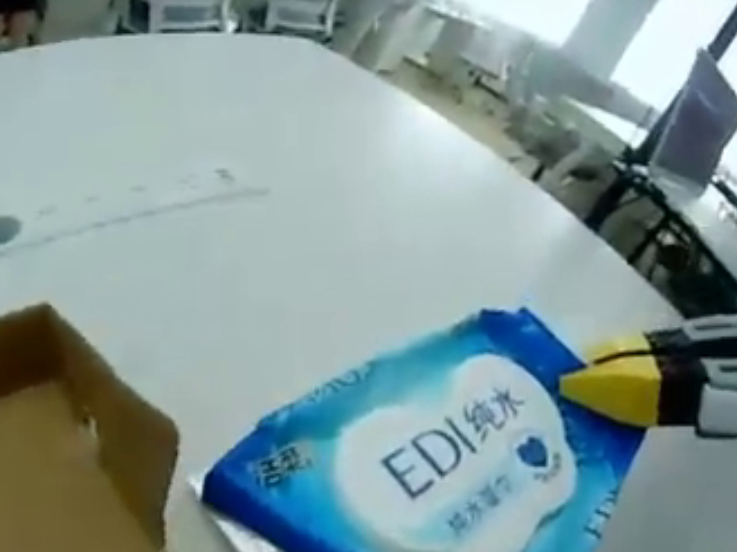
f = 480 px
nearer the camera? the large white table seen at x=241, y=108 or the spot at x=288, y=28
The large white table seen at x=241, y=108 is closer.

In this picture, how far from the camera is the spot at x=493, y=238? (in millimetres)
I'd say 507 mm.

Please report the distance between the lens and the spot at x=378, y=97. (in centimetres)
It's 77.5 cm away.

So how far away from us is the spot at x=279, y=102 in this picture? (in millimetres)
It's roughly 622 mm from the lens.

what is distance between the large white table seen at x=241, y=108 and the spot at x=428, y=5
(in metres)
The distance is about 4.140 m.

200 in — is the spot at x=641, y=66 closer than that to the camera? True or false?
true

